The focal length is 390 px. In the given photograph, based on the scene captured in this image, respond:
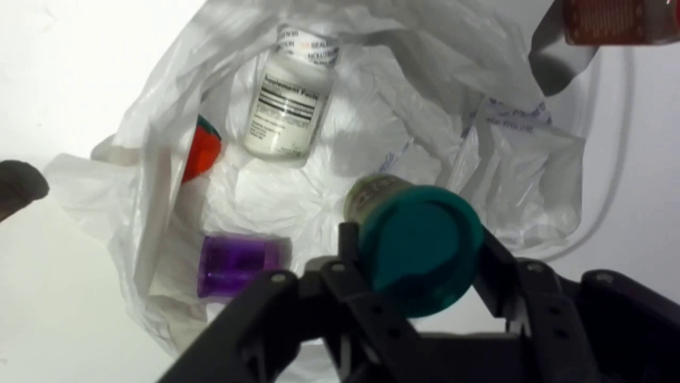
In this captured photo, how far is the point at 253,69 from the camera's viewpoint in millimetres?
261

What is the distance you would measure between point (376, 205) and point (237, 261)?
0.529ft

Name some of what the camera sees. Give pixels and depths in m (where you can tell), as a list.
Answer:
- see-through purple container (231, 265)
- teal-lidded tub (419, 244): 0.152 m

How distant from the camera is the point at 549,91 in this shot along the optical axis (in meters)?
0.32

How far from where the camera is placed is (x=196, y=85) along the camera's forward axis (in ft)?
0.67

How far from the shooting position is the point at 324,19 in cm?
25.0

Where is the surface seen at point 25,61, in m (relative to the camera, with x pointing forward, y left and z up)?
(0.250, 0.203, 0.085)

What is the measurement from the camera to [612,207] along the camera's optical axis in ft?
1.23

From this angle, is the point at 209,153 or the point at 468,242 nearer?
the point at 468,242

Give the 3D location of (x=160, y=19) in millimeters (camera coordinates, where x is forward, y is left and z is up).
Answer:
(254, 118, 113)

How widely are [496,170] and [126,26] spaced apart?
0.893 feet

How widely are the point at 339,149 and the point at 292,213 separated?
63mm

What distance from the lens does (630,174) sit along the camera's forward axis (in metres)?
0.36

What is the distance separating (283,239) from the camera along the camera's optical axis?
1.052ft

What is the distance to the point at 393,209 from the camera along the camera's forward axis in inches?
5.85

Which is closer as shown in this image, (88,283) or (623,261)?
(88,283)

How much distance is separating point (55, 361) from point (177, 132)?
27.2 centimetres

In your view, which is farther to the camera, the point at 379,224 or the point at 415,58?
the point at 415,58
